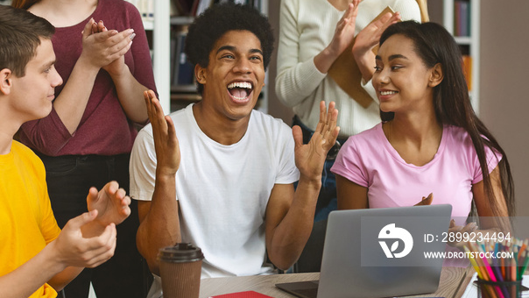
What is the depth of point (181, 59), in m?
3.701
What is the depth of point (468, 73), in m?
4.270
